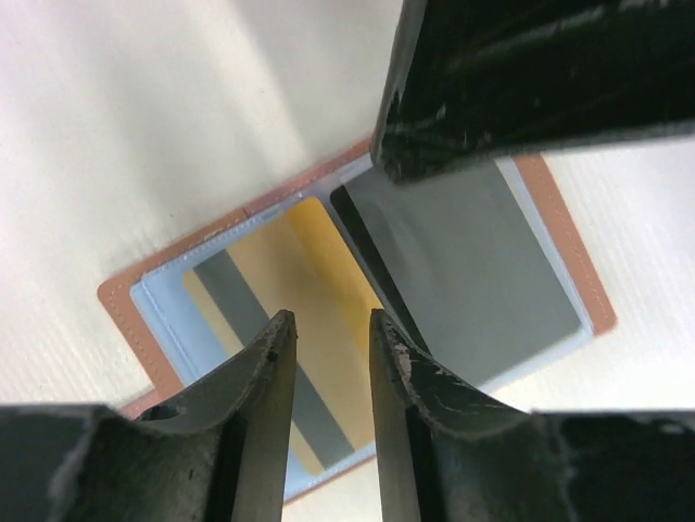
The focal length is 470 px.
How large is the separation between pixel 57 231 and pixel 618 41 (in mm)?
171

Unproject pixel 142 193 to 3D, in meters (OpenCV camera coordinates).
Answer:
(-0.072, -0.024, 0.163)

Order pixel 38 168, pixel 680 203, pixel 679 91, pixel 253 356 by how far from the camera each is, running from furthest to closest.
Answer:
pixel 680 203
pixel 38 168
pixel 253 356
pixel 679 91

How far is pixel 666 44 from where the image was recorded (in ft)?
0.23

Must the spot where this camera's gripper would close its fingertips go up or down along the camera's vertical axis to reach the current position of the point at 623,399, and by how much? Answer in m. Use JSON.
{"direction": "down", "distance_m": 0.035}

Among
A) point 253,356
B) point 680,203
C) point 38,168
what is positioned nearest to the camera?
point 253,356

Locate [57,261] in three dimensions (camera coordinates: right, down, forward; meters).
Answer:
(-0.103, 0.000, 0.162)

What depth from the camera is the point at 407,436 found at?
0.232 feet

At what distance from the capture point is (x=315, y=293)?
6.36 inches

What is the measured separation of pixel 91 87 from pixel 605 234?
0.631 feet

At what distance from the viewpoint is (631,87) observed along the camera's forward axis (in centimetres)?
7.8

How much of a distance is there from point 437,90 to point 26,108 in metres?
0.14

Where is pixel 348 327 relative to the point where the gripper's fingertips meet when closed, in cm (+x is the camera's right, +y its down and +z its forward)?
(0.5, 0.4, 1.4)

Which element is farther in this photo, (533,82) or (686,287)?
(686,287)

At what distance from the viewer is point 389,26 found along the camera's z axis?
16.4cm

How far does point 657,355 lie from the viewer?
18.5 centimetres

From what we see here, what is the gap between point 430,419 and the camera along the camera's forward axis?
67 mm

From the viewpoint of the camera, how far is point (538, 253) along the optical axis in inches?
6.52

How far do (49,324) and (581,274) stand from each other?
195mm

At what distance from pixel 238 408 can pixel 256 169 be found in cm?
10.7

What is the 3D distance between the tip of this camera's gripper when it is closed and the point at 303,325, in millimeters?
17

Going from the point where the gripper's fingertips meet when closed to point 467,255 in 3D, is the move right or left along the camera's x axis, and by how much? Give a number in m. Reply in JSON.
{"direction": "right", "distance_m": 0.046}

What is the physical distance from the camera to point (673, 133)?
74 millimetres

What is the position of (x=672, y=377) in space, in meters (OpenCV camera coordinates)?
(0.129, 0.046, 0.187)

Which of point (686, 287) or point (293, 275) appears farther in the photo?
point (686, 287)

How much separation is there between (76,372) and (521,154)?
0.536ft

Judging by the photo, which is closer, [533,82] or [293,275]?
[533,82]
